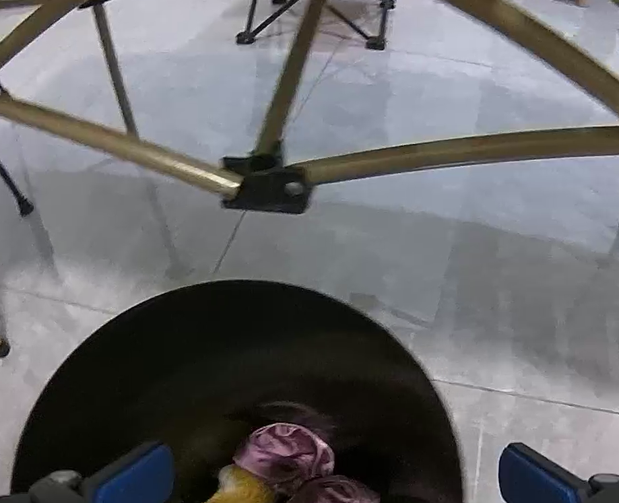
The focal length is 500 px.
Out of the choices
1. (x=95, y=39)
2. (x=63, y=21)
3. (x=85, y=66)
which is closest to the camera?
(x=85, y=66)

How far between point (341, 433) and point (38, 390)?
1.283ft

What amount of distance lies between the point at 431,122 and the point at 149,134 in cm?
50.7

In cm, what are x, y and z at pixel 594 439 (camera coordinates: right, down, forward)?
(31.2, 19.6, 45.4)

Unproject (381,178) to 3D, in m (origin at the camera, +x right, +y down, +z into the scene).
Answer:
(0.108, -0.113, 0.751)

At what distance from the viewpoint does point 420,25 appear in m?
1.185

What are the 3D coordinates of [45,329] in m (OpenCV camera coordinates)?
(-0.350, 0.091, 0.591)

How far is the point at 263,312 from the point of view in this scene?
0.923ft

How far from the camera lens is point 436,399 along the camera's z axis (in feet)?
0.710

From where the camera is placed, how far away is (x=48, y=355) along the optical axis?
562 mm

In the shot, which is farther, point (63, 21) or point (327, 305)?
point (63, 21)

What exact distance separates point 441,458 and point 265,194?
0.161 meters

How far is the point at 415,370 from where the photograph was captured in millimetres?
228

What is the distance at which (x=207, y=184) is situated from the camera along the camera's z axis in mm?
263

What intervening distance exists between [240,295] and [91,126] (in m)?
0.129

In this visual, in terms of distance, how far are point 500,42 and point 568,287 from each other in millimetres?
807

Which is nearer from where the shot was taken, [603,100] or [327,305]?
[603,100]

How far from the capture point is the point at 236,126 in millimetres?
866

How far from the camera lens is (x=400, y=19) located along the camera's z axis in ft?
3.987

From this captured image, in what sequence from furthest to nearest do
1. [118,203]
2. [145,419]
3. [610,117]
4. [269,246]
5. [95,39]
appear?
1. [95,39]
2. [610,117]
3. [118,203]
4. [269,246]
5. [145,419]

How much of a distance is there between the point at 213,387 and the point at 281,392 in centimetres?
5.2

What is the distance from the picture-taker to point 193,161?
0.861 ft

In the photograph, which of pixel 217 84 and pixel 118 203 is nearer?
pixel 118 203
